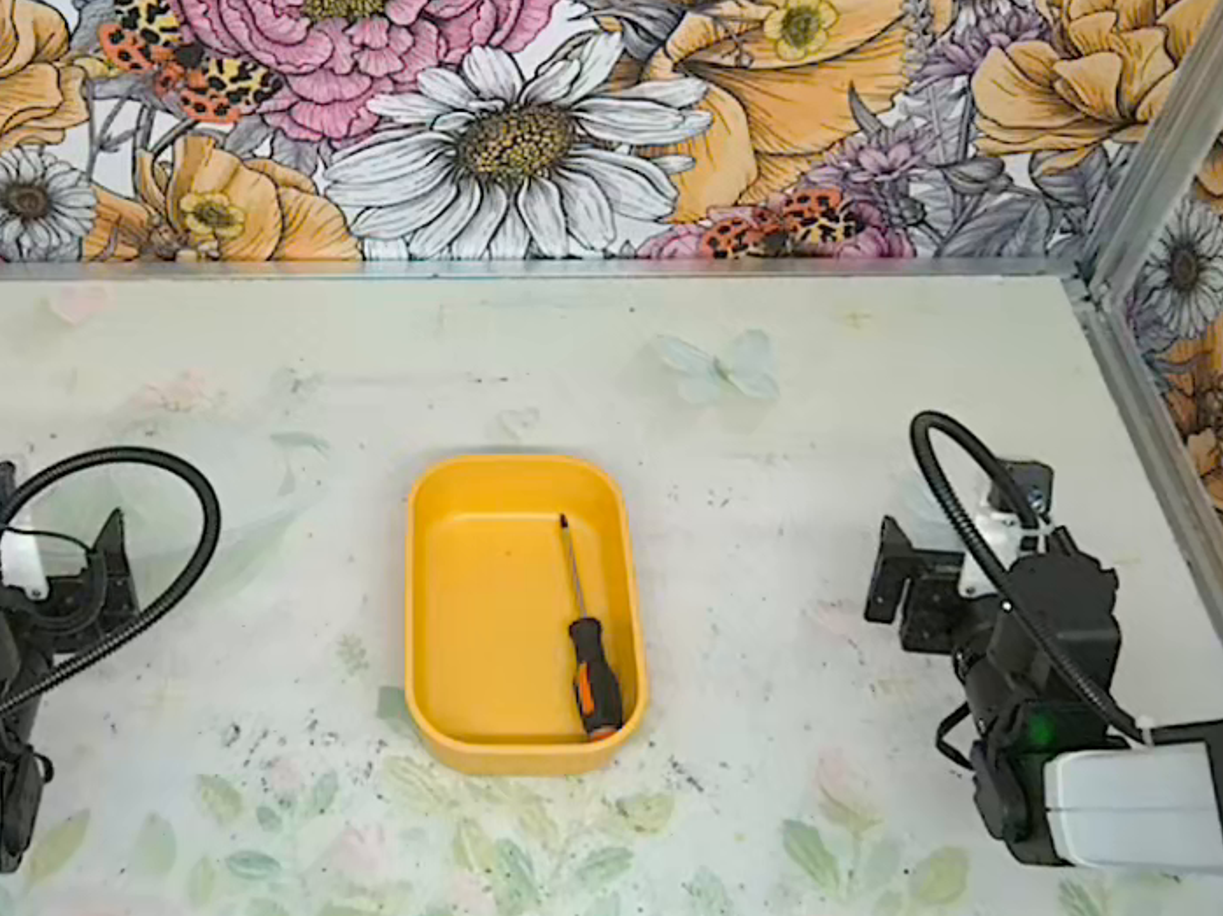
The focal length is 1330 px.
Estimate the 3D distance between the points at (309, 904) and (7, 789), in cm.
24.5
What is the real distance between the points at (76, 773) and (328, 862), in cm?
18.9
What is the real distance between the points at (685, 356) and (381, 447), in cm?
29.1
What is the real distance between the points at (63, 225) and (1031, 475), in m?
0.856
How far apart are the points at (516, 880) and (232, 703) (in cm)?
23.9
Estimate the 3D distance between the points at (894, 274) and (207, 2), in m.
0.691
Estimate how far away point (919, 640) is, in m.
0.880
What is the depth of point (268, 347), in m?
1.201
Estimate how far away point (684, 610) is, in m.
1.015
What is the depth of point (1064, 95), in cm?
114.3
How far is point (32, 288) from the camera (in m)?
1.238
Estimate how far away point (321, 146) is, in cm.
117.1
